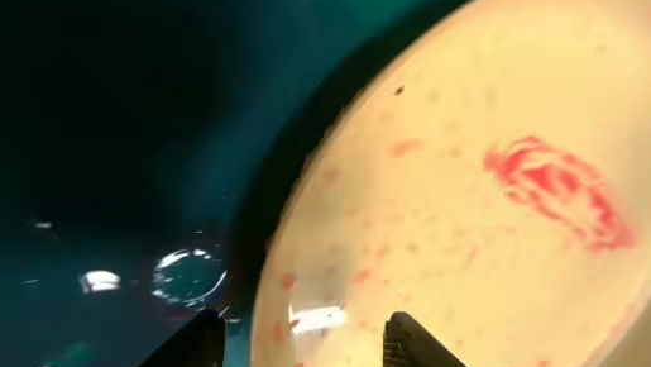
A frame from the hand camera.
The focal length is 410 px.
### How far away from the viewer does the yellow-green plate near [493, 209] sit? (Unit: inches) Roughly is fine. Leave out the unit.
5

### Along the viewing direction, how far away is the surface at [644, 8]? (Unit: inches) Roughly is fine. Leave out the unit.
5

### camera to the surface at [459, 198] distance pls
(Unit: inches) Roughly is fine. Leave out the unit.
5

